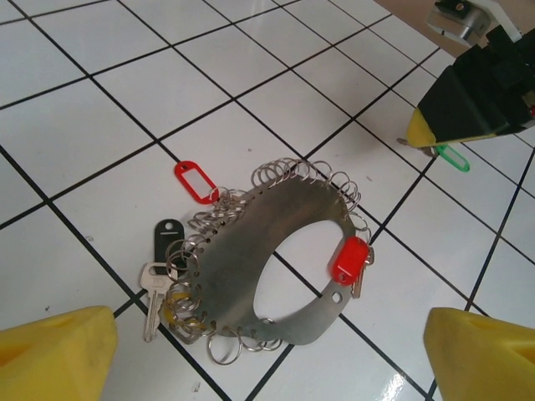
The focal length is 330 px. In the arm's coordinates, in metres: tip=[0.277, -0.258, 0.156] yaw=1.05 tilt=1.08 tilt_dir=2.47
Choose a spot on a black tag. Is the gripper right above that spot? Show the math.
Black tag: pixel (168, 236)
Where the gripper would land: (208, 380)
Offset right in the image ≈ -0.040 m
Offset up in the image ≈ 0.094 m
Image right, in the arm's axes = (cos(yaw), sin(yaw)) = (cos(1.05), sin(1.05)) = (0.498, 0.867)
Image up, in the arm's axes = (-sin(yaw), cos(yaw)) = (-0.867, 0.498)
Move = offset right × image right + offset up × image up = -0.040 × (0.498, 0.867) + 0.094 × (-0.867, 0.498) = (-0.101, 0.012) m
Target = tip + move = (0.277, -0.258) + (-0.101, 0.012) = (0.176, -0.246) m
Distance to move = √((-0.101)² + 0.012²) = 0.102 m
Lined up (within 0.02 m)? 0.102 ≥ 0.02, so no
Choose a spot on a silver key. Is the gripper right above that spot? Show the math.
Silver key: pixel (152, 288)
Where the gripper would land: (208, 380)
Offset right in the image ≈ -0.044 m
Offset up in the image ≈ 0.055 m
Image right, in the arm's axes = (cos(yaw), sin(yaw)) = (cos(1.05), sin(1.05)) = (0.498, 0.867)
Image up, in the arm's axes = (-sin(yaw), cos(yaw)) = (-0.867, 0.498)
Move = offset right × image right + offset up × image up = -0.044 × (0.498, 0.867) + 0.055 × (-0.867, 0.498) = (-0.070, -0.011) m
Target = tip + move = (0.277, -0.258) + (-0.070, -0.011) = (0.207, -0.269) m
Distance to move = √((-0.070)² + (-0.011)²) = 0.071 m
Lined up (within 0.02 m)? 0.071 ≥ 0.02, so no
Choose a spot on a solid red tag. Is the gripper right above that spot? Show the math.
Solid red tag: pixel (349, 259)
Where the gripper would land: (208, 380)
Offset right in the image ≈ 0.108 m
Offset up in the image ≈ 0.093 m
Image right, in the arm's axes = (cos(yaw), sin(yaw)) = (cos(1.05), sin(1.05)) = (0.498, 0.867)
Image up, in the arm's axes = (-sin(yaw), cos(yaw)) = (-0.867, 0.498)
Move = offset right × image right + offset up × image up = 0.108 × (0.498, 0.867) + 0.093 × (-0.867, 0.498) = (-0.027, 0.140) m
Target = tip + move = (0.277, -0.258) + (-0.027, 0.140) = (0.250, -0.118) m
Distance to move = √((-0.027)² + 0.140²) = 0.143 m
Lined up (within 0.02 m)? 0.143 ≥ 0.02, so no
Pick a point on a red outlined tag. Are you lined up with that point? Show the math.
Red outlined tag: pixel (195, 181)
Where the gripper would land: (208, 380)
Offset right in the image ≈ -0.027 m
Offset up in the image ≈ 0.150 m
Image right, in the arm's axes = (cos(yaw), sin(yaw)) = (cos(1.05), sin(1.05)) = (0.498, 0.867)
Image up, in the arm's axes = (-sin(yaw), cos(yaw)) = (-0.867, 0.498)
Move = offset right × image right + offset up × image up = -0.027 × (0.498, 0.867) + 0.150 × (-0.867, 0.498) = (-0.143, 0.051) m
Target = tip + move = (0.277, -0.258) + (-0.143, 0.051) = (0.134, -0.207) m
Distance to move = √((-0.143)² + 0.051²) = 0.152 m
Lined up (within 0.02 m)? 0.152 ≥ 0.02, so no
